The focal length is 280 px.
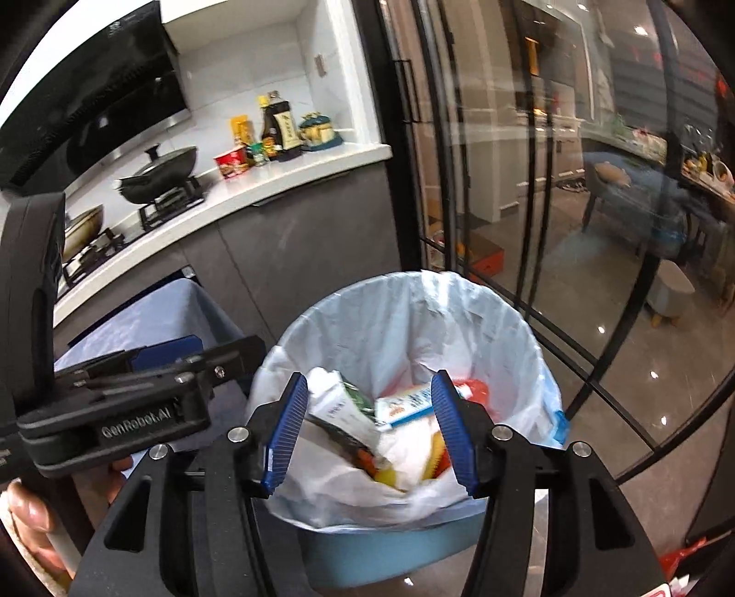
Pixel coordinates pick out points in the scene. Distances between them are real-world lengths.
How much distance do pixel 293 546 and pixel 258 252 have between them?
2.304 feet

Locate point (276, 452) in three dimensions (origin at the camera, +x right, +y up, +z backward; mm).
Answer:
(-27, -42, -74)

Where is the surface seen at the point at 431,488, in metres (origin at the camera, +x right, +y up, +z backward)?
(0.038, -0.109, -0.146)

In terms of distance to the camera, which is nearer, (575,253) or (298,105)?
(575,253)

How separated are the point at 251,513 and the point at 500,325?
0.873ft

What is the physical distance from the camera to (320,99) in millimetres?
937

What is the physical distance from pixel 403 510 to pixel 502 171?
1.968 ft

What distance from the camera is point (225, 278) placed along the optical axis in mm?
736

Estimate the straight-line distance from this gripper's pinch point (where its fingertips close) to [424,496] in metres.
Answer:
0.082

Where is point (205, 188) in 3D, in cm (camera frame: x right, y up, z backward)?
(-63.8, 47.2, -90.3)

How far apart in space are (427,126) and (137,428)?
86.7cm

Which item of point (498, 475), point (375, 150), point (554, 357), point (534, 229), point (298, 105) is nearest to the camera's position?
point (498, 475)

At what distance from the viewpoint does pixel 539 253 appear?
0.498 m

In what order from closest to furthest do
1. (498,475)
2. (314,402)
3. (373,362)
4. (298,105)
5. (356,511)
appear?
(498,475), (356,511), (314,402), (373,362), (298,105)

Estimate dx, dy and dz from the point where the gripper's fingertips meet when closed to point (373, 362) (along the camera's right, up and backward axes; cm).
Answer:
(0.4, -3.3, -24.0)

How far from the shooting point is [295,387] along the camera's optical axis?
105mm

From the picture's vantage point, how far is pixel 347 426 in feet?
0.931

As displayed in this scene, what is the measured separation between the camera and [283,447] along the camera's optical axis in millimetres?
80

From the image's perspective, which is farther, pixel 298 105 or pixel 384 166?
pixel 298 105

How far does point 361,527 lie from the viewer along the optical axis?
0.536 feet

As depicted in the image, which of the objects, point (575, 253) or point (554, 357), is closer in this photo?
point (575, 253)

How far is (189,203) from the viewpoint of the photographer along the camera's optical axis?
702 mm

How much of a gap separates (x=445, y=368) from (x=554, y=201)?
0.362 meters

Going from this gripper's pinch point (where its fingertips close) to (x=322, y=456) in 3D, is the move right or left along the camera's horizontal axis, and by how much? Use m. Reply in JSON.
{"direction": "left", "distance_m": 0.032}

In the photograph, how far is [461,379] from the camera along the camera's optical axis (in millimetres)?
342

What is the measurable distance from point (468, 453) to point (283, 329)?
0.911 meters

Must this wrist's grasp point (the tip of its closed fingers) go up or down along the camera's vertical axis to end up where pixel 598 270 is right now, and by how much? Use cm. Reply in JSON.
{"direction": "up", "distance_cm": 10.4}
